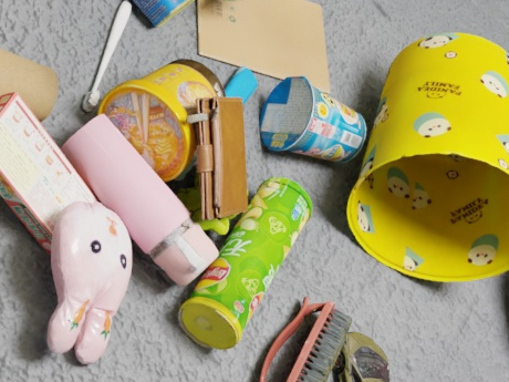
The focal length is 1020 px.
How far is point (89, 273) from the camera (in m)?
0.984
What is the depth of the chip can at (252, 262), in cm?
113.8
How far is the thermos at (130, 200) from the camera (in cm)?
107.7
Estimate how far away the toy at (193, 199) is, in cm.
117.3
